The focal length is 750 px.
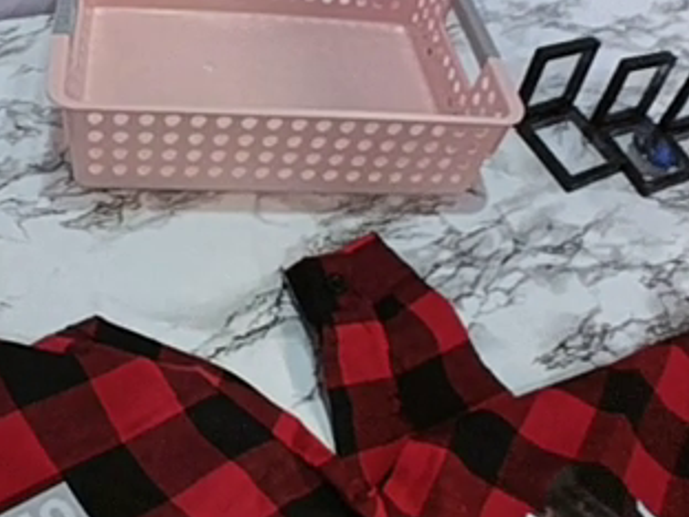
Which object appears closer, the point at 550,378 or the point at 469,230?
the point at 550,378

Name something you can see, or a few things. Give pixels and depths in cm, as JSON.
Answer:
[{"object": "plaid garment", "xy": [179, 456], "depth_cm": 35.9}]

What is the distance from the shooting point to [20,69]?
19.78 inches

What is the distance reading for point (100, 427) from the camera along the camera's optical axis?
344 millimetres

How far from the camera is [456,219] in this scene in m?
0.517

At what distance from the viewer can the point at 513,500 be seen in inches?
15.50

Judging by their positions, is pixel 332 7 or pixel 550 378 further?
pixel 332 7

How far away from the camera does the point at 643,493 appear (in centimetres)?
41.2

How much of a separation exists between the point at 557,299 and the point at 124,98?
0.331 meters

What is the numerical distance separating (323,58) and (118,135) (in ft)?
0.713

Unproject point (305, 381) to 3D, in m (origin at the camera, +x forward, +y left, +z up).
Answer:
(0.421, 0.021, -0.069)

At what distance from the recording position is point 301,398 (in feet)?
1.359

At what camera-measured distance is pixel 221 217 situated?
18.53 inches

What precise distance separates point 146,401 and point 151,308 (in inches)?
2.89

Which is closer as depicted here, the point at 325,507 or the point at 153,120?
the point at 325,507

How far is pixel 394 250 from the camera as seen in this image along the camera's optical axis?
47.1 centimetres

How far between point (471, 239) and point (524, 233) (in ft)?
0.146

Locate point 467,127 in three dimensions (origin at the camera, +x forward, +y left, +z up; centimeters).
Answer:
(46.0, -7.7, 8.0)
